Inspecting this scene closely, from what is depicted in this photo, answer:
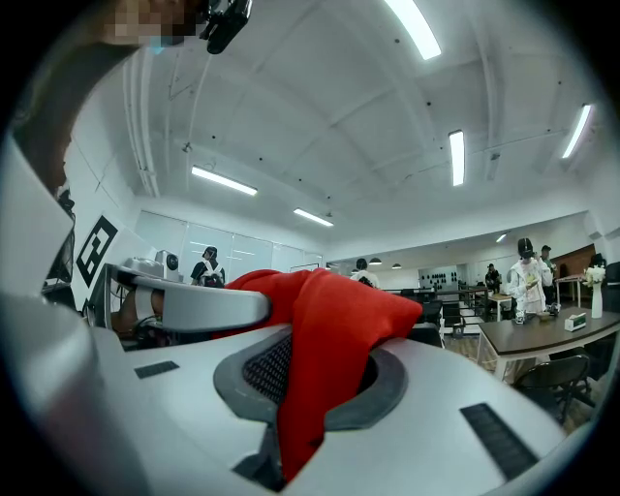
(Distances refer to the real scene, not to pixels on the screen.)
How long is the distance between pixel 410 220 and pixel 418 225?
287 mm

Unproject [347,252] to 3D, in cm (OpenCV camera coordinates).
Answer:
(123.8, 15.7, 507.5)

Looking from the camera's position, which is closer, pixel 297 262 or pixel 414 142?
pixel 414 142

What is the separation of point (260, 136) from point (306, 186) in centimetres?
173.6

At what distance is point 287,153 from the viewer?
275.6 centimetres

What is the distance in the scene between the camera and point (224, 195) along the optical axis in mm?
3358

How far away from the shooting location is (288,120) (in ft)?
6.727

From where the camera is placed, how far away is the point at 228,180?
2.279 meters

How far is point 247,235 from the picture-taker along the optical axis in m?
3.719

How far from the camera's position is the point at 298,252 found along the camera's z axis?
479.9cm

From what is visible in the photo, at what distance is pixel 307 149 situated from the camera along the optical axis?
2.666 m

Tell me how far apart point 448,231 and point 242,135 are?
5.023 m

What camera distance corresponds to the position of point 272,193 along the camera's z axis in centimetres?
383.4

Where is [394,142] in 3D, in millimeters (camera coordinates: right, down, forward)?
(1604, -2047, 2257)

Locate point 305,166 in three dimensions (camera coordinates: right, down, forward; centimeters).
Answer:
(-15.3, -187.9, 309.2)

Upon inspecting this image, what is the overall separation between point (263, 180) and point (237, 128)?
1.411 metres

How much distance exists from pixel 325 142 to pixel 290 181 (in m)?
1.356

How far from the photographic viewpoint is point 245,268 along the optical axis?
3.548 meters

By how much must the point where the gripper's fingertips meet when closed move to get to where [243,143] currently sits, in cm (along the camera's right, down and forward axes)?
(-138.9, -217.3, 233.4)

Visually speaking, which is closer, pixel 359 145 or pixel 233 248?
pixel 359 145

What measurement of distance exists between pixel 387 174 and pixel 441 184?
1556 millimetres

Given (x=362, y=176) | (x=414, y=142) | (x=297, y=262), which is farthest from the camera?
(x=297, y=262)

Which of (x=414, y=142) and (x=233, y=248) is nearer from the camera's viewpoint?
(x=414, y=142)

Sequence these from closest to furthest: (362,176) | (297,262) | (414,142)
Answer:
(414,142)
(362,176)
(297,262)

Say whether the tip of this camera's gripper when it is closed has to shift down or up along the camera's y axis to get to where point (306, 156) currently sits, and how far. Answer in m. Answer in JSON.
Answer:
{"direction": "up", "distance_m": 2.020}

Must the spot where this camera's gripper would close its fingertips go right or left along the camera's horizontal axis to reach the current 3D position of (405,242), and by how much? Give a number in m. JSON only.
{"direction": "right", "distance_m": 2.569}

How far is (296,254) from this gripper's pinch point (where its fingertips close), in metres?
4.658
